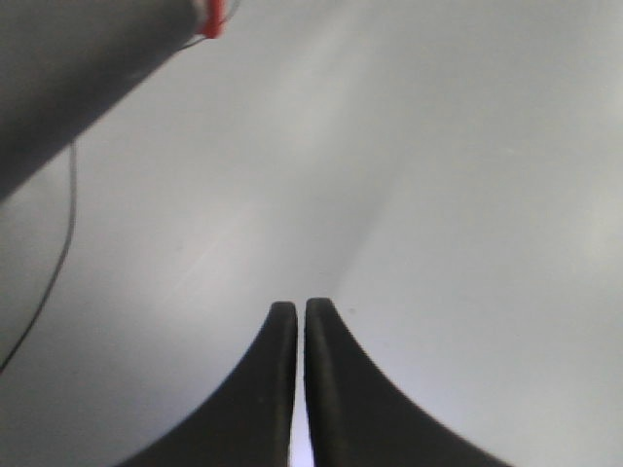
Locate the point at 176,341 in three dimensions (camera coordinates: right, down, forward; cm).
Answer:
(-28.0, 29.4, 110.4)

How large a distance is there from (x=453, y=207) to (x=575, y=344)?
0.461 meters

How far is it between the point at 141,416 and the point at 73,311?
291 millimetres

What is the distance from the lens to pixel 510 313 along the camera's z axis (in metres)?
1.233

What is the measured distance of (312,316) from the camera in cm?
10.4

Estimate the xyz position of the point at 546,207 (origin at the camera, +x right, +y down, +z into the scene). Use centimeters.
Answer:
(73.3, -1.4, 143.2)

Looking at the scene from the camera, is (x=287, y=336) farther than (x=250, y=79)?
No

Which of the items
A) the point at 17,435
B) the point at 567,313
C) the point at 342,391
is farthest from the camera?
the point at 567,313

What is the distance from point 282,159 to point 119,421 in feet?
2.595

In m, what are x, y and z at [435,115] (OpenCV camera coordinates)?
(0.450, -0.321, 1.589)

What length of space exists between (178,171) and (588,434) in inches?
47.25

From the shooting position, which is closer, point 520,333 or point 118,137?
point 520,333

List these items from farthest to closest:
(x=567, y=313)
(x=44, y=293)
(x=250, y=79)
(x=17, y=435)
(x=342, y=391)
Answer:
(x=250, y=79)
(x=567, y=313)
(x=44, y=293)
(x=17, y=435)
(x=342, y=391)

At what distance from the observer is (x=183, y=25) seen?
21.59 inches

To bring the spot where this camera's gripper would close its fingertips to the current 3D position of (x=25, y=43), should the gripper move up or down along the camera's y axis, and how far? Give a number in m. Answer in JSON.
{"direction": "up", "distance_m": 0.191}

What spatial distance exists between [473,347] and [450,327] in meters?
0.070

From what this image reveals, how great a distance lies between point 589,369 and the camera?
1.179 meters

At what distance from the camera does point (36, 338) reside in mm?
1071

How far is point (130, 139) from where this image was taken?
139.0 centimetres

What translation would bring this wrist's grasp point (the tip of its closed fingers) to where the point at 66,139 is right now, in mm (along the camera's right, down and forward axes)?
(-232, -103, 364)

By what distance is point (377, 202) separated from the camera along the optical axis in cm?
137.0

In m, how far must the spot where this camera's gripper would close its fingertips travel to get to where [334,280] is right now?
1.118

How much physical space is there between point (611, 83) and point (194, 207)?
5.198 feet

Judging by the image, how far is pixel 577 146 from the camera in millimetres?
1583

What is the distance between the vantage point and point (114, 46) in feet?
1.639

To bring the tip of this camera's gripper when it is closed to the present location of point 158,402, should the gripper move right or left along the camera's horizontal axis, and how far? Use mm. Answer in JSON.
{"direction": "left", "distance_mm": 301}
